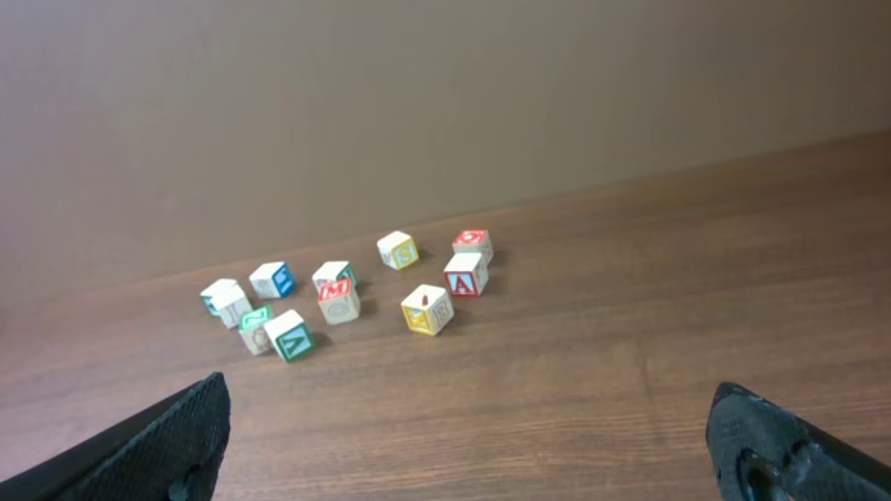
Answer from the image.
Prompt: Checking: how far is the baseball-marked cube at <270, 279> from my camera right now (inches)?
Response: Approximately 21.5 in.

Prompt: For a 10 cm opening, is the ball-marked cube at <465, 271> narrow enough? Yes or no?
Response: Yes.

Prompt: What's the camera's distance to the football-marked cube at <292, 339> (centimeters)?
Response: That's 44.2 cm.

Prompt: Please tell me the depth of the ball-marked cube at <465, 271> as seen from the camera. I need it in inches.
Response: Somewhere near 18.0 in.

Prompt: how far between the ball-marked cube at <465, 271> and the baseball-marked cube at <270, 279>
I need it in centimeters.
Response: About 23.4 cm.

